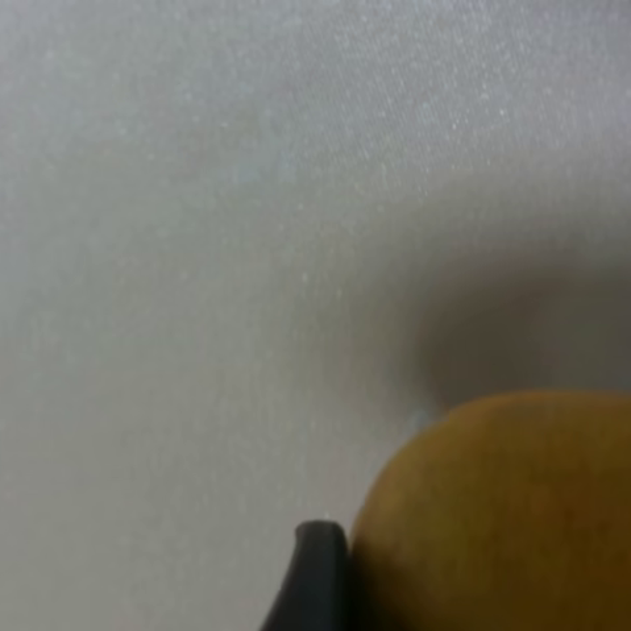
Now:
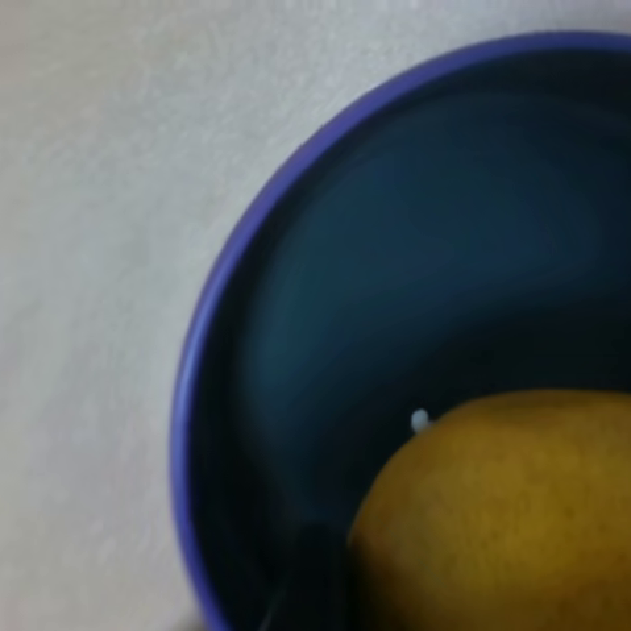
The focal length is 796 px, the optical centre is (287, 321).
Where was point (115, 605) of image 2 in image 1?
out of view
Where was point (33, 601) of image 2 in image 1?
out of view
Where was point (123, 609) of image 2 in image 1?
out of view
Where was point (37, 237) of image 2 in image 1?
out of view
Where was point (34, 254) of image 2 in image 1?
out of view
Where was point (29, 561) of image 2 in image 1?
out of view
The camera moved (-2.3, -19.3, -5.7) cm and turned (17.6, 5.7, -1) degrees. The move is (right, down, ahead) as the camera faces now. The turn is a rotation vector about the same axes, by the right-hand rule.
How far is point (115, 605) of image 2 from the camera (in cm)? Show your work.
Match in image 1: out of view, so can't triangulate
Depth ≈ 19.7 cm
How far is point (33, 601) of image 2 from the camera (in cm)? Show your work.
Match in image 1: out of view, so can't triangulate
Depth ≈ 19.4 cm
